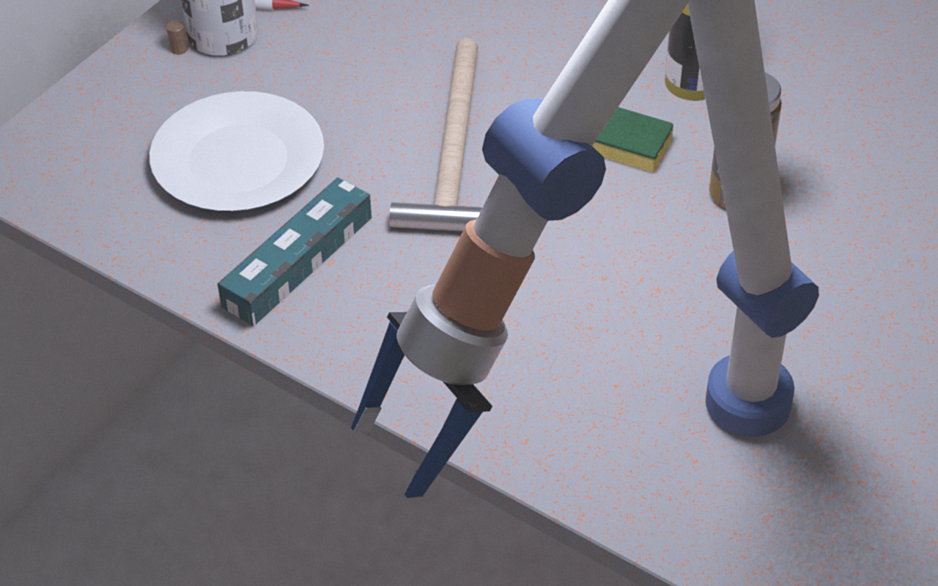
Input: Judging from the image, how far is pixel (187,344) from the box near (294,251), in feet?
Output: 3.6 feet.
Input: Judging from the image, how far is the sponge near (634,139) from the plate near (236,150), in feet?
Output: 1.4 feet.
Input: Judging from the image, how far is the cylinder near (176,36) from pixel (255,171), in feet?
Output: 0.7 feet.
Input: Judging from the image, how far is pixel (613,171) from pixel (229,16), in feet?
Output: 1.5 feet.
Input: Judging from the image, how far is pixel (215,17) from pixel (646,159), in feet?
Output: 1.7 feet.
Input: Find the depth of pixel (269,258). Use feet.
Output: 5.9 feet.
